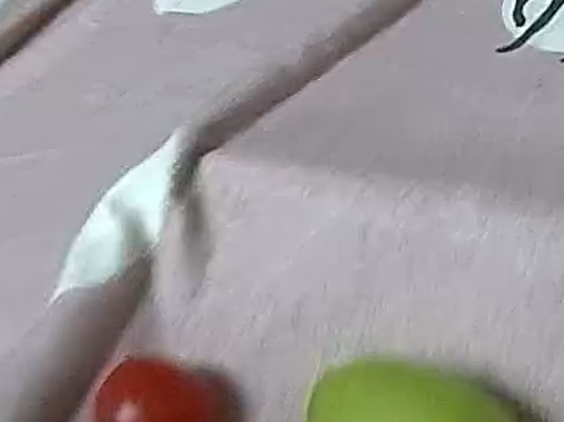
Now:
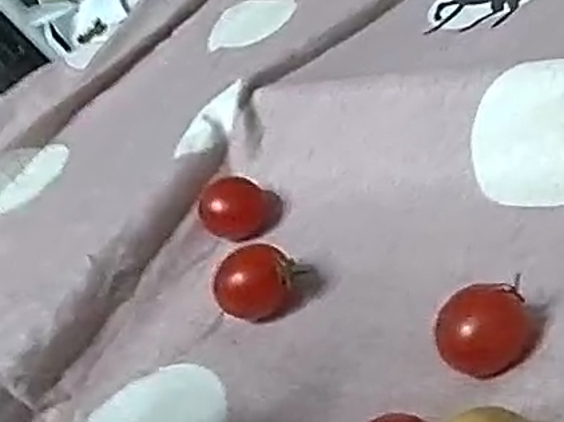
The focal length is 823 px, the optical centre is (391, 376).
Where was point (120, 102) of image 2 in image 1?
[28, 82]
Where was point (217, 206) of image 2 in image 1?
[124, 414]
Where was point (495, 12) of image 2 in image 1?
out of view
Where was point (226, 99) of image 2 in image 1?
[155, 172]
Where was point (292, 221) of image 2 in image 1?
out of view
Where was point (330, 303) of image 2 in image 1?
out of view
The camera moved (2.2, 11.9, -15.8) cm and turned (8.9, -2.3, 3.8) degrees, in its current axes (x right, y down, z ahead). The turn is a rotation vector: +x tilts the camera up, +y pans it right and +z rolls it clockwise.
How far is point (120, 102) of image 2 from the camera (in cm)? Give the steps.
Same point in image 1: (28, 82)
Lens distortion: too large to triangulate
Depth by eye ≈ 52.9 cm
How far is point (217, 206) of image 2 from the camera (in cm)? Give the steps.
Same point in image 1: (124, 414)
Lens distortion: too large to triangulate
Depth by eye ≈ 34.9 cm
